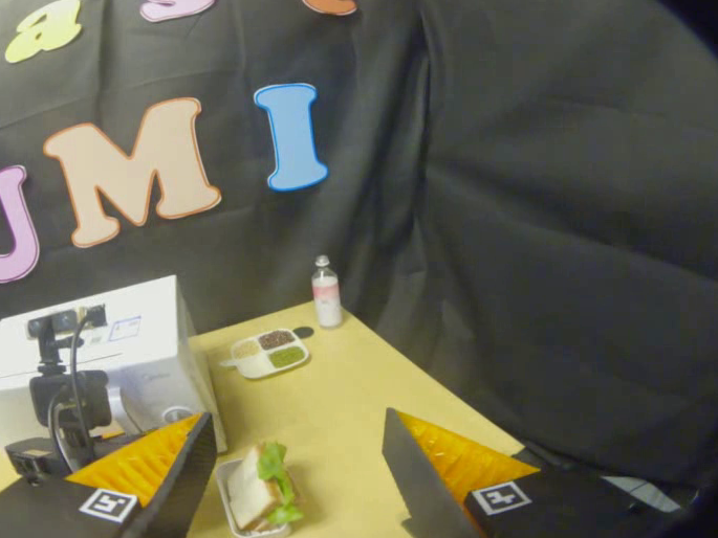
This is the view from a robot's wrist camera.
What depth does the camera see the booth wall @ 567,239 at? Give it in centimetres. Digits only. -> 62.2
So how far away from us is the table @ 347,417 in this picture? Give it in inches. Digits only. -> 20.2
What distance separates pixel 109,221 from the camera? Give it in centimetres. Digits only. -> 58.8
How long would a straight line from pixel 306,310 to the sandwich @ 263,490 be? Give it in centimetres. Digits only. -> 63.0
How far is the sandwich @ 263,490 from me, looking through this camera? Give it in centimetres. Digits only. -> 27.3
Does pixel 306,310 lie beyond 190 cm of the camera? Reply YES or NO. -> NO
